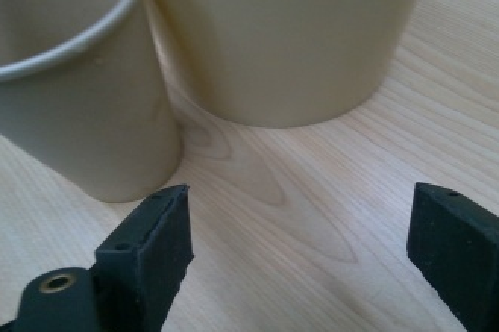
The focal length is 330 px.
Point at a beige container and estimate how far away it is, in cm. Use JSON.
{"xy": [281, 59], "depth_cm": 13.3}
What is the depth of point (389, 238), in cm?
13.9
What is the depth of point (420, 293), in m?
0.127
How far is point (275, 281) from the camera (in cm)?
13.2
